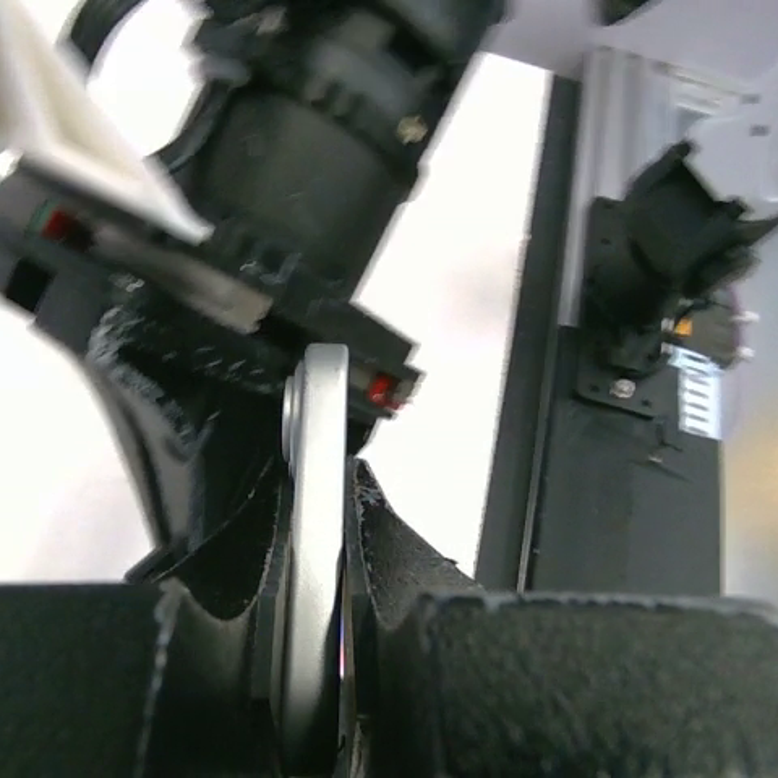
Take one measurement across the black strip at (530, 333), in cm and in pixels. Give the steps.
True size ≈ 3.5 cm
Edge pixels: (513, 331), (557, 338)
Size in the image = √((557 − 513)² + (338 − 331)²) = 45 px
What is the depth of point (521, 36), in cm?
63.1
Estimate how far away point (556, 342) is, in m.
0.49
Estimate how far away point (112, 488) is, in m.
0.40
